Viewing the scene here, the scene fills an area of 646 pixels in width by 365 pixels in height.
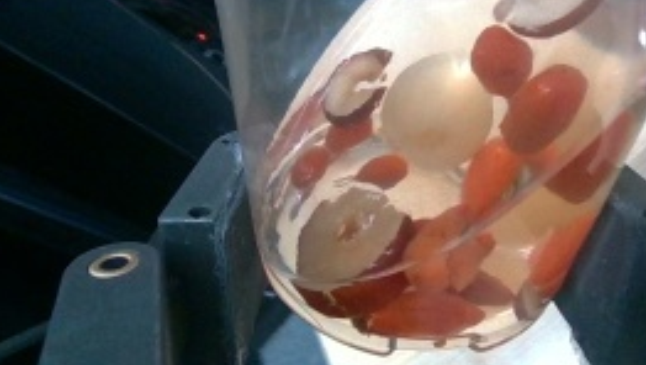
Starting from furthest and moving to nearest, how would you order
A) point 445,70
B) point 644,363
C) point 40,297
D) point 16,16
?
point 40,297
point 16,16
point 644,363
point 445,70

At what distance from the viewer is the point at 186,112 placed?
1349 mm

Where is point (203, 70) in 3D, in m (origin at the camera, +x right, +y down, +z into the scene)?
(-0.295, -0.280, 1.335)

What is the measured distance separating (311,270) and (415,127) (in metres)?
0.03

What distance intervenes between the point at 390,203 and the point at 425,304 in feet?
0.06

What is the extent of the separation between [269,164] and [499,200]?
0.03 m

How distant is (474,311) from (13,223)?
50.72 inches

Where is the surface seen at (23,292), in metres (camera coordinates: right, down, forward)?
(-0.653, 0.238, 1.220)

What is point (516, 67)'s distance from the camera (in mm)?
59

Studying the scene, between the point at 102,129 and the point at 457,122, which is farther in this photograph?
the point at 102,129

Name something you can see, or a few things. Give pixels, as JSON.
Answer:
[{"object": "clear plastic cup", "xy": [447, 102]}]

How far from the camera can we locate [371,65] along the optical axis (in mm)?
61

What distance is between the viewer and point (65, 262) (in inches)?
50.12

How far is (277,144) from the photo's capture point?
7.2 cm

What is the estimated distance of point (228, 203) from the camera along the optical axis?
82mm

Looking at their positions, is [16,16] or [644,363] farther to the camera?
[16,16]

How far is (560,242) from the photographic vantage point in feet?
0.25

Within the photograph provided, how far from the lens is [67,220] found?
48.03 inches
